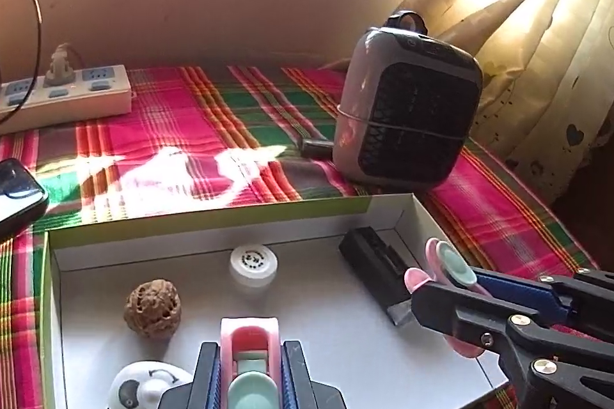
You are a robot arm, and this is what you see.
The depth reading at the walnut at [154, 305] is 18.1 cm.
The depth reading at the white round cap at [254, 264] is 21.6 cm.
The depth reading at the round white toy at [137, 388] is 15.6 cm.
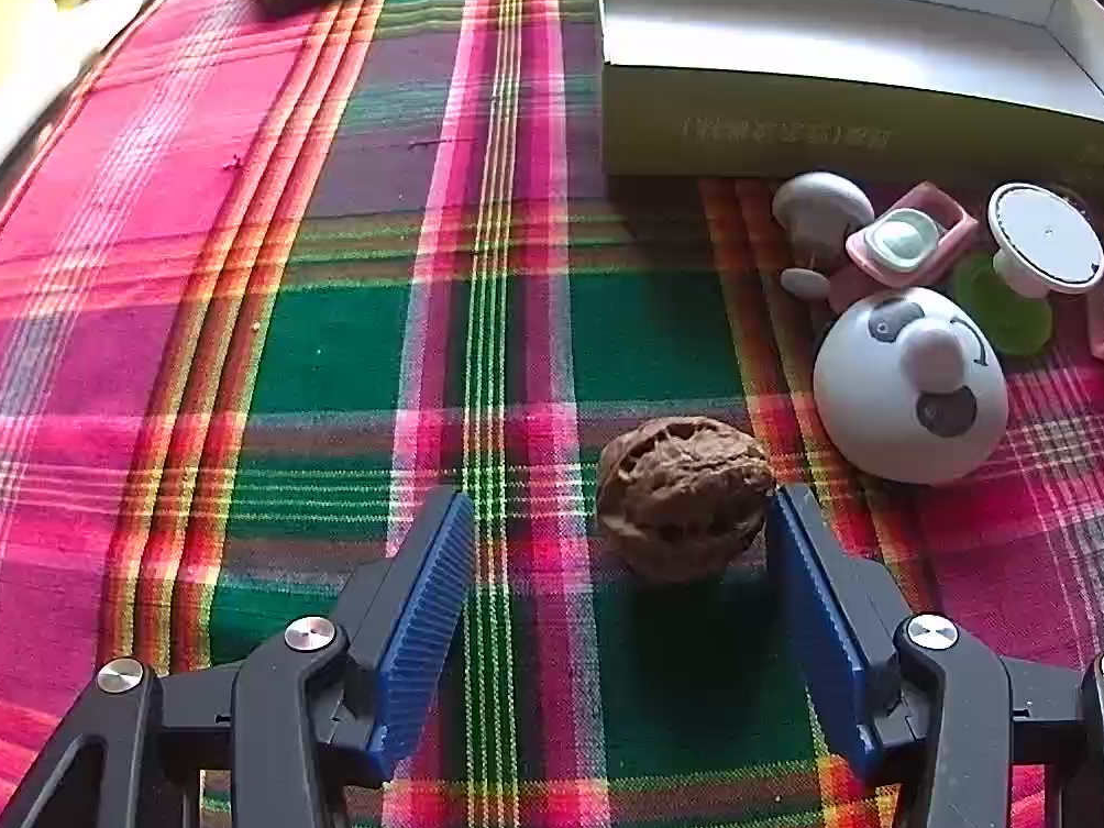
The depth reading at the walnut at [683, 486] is 10.8 cm.
